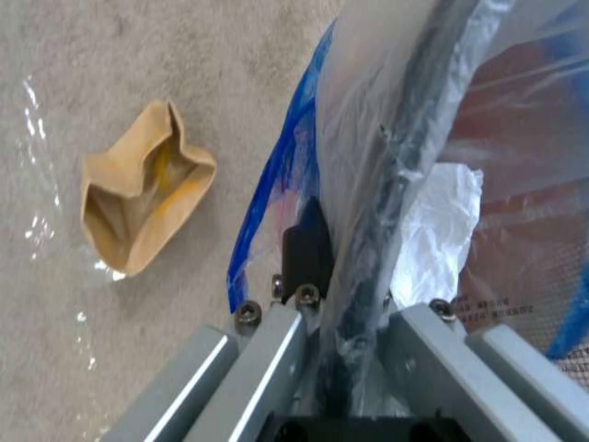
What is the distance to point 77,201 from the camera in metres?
0.37

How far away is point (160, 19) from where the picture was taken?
39.3cm

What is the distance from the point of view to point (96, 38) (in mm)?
372

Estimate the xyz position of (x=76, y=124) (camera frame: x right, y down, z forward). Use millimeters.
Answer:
(-270, -88, 369)

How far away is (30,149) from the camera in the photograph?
0.36 meters

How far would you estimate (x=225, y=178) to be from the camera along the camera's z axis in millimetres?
426

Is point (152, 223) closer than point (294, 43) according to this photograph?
Yes

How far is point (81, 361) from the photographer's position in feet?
1.24

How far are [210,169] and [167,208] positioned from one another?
63 mm

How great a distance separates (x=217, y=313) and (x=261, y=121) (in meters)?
0.22

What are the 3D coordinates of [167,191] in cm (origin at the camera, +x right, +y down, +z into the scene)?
(-15.9, -2.7, 37.5)

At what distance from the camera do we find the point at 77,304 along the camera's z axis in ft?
1.23

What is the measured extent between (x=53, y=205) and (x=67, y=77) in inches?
4.71

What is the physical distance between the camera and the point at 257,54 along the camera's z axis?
1.425ft

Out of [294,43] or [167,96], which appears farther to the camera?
[294,43]

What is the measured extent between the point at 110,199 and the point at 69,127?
8.5 cm

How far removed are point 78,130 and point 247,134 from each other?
0.695 feet

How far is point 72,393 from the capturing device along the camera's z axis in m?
0.38

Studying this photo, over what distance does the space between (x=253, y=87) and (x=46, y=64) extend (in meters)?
0.25

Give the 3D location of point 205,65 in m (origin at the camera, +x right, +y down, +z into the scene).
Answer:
(-0.122, -0.160, 0.412)

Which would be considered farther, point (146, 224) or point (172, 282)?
point (172, 282)
